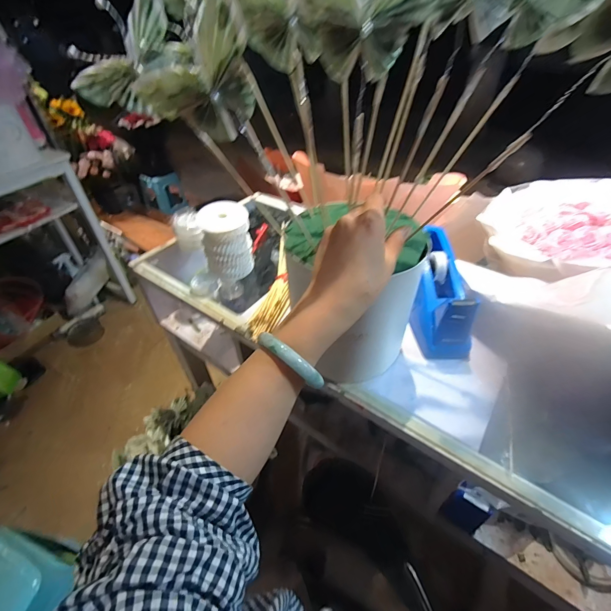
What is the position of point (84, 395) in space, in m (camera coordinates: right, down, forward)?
(-0.890, 0.362, 1.319)

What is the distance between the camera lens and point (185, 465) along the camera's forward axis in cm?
23.8

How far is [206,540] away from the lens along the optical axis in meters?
0.21

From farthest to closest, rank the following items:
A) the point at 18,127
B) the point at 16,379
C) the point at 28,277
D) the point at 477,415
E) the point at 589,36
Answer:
the point at 28,277, the point at 16,379, the point at 18,127, the point at 477,415, the point at 589,36

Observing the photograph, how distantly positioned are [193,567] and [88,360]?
153.3cm

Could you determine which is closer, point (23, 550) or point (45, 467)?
point (23, 550)

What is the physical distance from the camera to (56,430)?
1218 millimetres

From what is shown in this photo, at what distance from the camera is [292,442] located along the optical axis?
0.98 metres

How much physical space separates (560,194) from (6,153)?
5.556 feet

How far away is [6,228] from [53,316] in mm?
494

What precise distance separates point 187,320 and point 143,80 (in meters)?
0.59

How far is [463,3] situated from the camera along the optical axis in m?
0.24

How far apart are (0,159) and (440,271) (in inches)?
54.45

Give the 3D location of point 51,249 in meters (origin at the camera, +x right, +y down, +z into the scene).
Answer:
(-1.354, -0.299, 1.752)

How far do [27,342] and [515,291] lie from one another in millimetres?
1803

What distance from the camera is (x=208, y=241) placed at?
586 mm

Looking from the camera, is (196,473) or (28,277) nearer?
(196,473)

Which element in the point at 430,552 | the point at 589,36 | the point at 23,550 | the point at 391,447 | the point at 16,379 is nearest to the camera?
the point at 589,36

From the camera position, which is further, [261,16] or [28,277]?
[28,277]

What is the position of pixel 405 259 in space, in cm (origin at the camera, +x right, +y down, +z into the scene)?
(10.6, -4.9, 34.8)

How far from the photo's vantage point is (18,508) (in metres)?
0.99

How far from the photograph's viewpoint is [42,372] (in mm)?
1382

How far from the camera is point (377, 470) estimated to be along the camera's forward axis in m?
0.55
